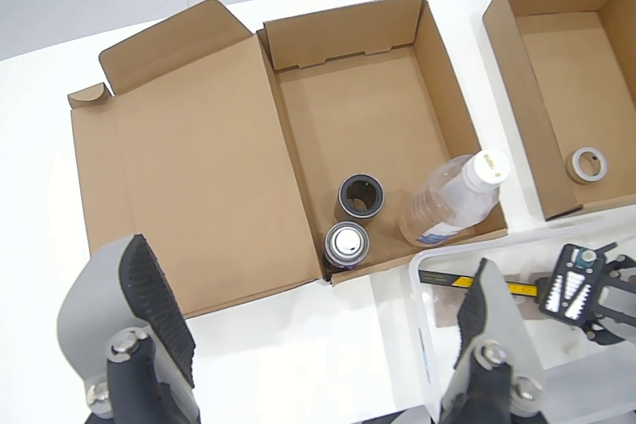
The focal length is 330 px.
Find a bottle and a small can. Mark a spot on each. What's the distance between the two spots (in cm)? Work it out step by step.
Bottle: pixel (462, 192), depth ~ 27.7 cm
Small can: pixel (346, 245), depth ~ 31.9 cm
Offset in the image plane ~ 10.6 cm
Depth offset = 31.9 - 27.7 = 4.2 cm
Total distance = sqrt(offset in the image plane**2 + depth offset**2) = sqrt(10.6**2 + 4.2**2) = 11.4 cm
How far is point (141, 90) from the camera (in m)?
0.411
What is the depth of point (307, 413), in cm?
39.5
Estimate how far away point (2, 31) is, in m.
1.303
